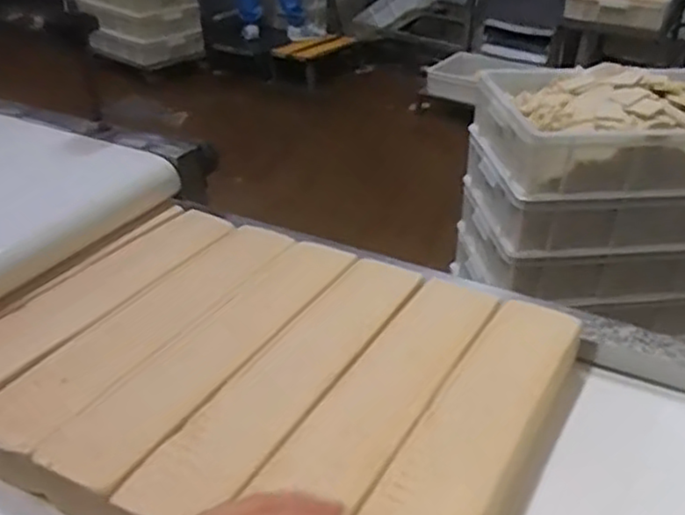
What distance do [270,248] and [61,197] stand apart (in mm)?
425

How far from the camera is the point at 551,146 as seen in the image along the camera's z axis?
1.26 metres

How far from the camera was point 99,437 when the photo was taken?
20.57 inches

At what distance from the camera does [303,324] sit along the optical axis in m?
0.62

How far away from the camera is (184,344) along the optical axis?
60.7 centimetres

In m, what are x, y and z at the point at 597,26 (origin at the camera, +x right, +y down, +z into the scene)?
(0.950, -0.857, 2.521)

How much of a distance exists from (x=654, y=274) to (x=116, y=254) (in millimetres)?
1146

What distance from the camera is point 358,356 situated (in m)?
0.58

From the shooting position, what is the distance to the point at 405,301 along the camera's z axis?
649 mm

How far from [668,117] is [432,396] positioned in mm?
1021

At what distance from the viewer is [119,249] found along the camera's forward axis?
0.75m

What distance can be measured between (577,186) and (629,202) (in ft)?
0.40

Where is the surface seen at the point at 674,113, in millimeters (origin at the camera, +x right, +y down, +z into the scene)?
(655, -283, 1318)

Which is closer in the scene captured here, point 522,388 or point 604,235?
point 522,388

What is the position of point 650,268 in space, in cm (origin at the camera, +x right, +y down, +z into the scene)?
(66.2, 2.3, 142.7)

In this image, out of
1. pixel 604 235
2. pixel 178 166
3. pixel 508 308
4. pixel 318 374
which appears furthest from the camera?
pixel 604 235

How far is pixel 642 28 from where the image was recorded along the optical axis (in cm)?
235.7

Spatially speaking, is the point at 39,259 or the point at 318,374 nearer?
the point at 318,374

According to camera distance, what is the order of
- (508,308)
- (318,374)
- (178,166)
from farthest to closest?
(178,166), (508,308), (318,374)

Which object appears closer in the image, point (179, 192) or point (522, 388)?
point (522, 388)

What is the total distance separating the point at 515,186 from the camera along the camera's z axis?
1343 mm

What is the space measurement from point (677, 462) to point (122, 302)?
53.6 cm

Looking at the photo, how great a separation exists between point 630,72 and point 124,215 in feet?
3.81
